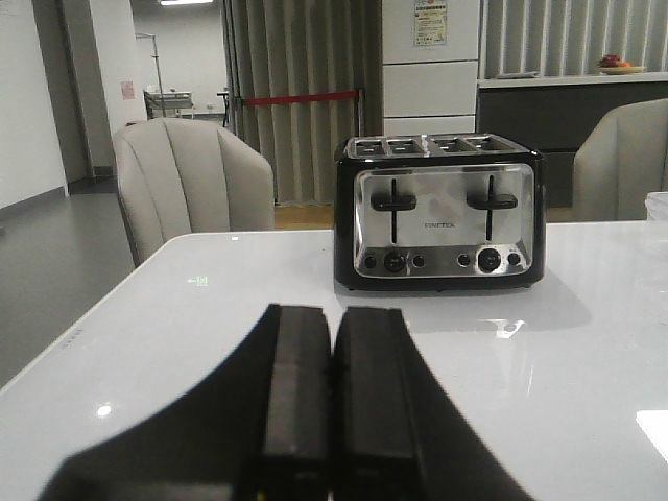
Calculate the distance from point 391,455 to point 118,317. Report lengths in cm. Number only. Answer: 61.4
Depth of point 620,385 minus depth of point 507,476 (cm)? Number only. Answer: 37.8
What distance separates point 187,210 from the camera (cm)? Number only. Answer: 149.8
Point 357,347 is how far from the camera (cm)? Number only. Answer: 9.7
Quick one: point 391,455 or point 497,219, which is farther out from the camera? Answer: point 497,219
what depth is point 118,317 at
Report lengths in cm. Number only. Answer: 61.8
